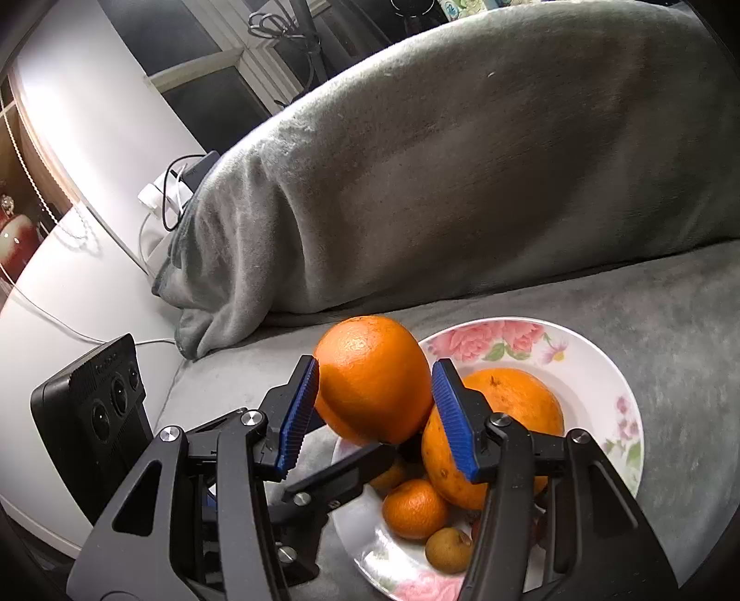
1. i need the depth for the spot at (330, 98)
(Unit: inches) Number only.
5.6
2. How far does the spot at (275, 402) lie from the point of view of this shot? (Unit: inches) Number only.
3.4
3. Work out how far the spot at (447, 331) is from the camera's viewpoint. (Unit: inches) Number only.
7.1
